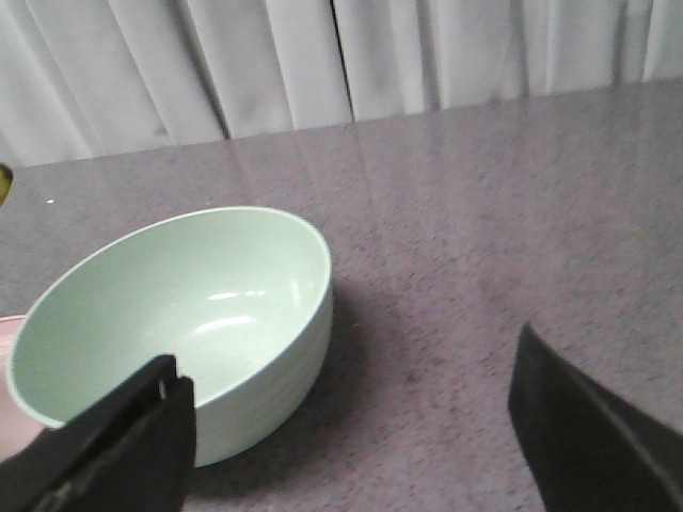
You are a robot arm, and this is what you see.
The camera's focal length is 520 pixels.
Now determine: the spot at column 528, row 53 or the spot at column 176, row 262, which is farther from the camera? The spot at column 528, row 53.
How far away does the spot at column 366, row 431 sit from the point where this was shot? Around 13.0 inches.
i need the depth for the spot at column 183, row 251 Around 16.1 inches.
Compared to the spot at column 78, row 313, how much farther from the lens is the spot at column 61, row 136? Around 18.2 inches.
At what distance from the camera does the spot at column 83, row 158 appear? Around 33.4 inches.
Estimate how far the spot at column 528, row 53 lies from the spot at column 176, row 262 in the physical scene. Around 21.1 inches.
